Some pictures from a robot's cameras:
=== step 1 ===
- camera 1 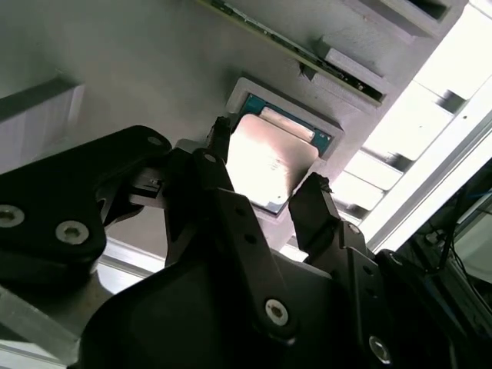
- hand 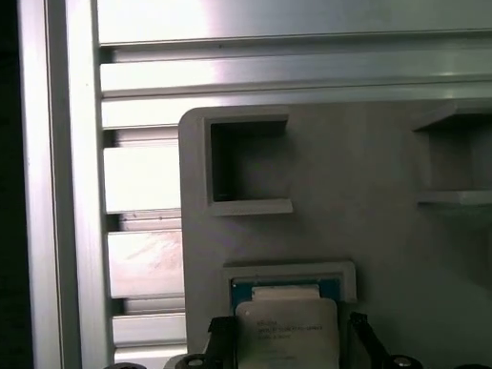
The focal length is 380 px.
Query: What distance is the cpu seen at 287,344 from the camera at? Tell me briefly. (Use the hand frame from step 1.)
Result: That's 0.152 m.
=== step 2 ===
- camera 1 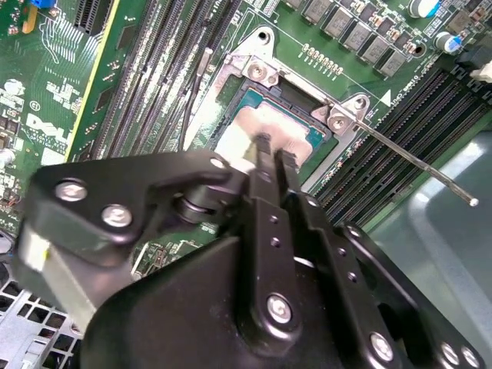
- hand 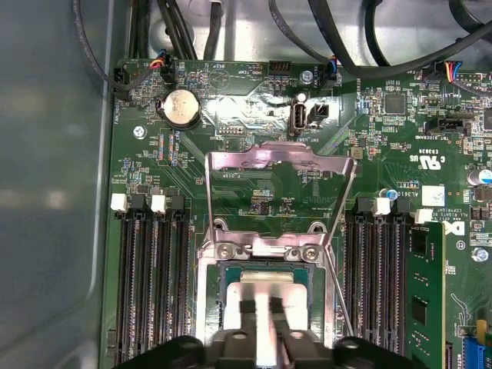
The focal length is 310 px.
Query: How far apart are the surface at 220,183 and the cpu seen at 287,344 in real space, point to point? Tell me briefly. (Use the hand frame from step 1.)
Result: About 0.070 m apart.
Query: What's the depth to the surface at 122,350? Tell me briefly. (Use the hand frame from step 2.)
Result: Estimated at 0.164 m.
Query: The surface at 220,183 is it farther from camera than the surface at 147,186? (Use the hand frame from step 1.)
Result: No
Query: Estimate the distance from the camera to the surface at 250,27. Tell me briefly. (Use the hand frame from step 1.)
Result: It's roughly 0.180 m from the lens.
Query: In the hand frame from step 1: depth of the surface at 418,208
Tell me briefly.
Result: About 0.170 m.
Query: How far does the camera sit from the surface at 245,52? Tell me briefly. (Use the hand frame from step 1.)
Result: Around 0.182 m.
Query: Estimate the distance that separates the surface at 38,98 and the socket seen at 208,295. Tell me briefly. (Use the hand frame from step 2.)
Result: Best guess: 0.122 m.
